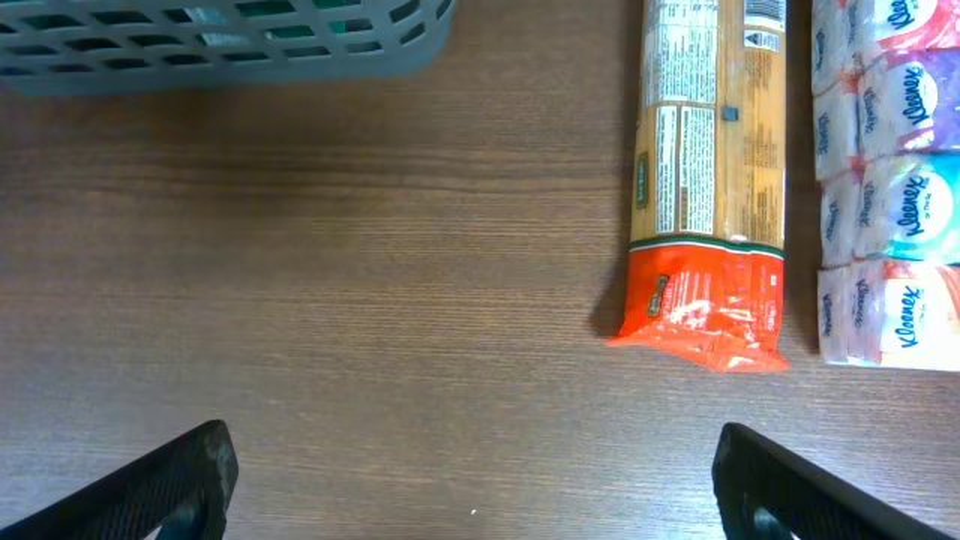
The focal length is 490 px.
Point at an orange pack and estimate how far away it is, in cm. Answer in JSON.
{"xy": [705, 285], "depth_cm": 25.8}
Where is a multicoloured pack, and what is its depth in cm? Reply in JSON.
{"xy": [908, 216], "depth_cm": 23.3}
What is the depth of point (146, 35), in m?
0.256
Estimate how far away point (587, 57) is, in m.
0.319
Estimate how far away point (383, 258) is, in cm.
31.3
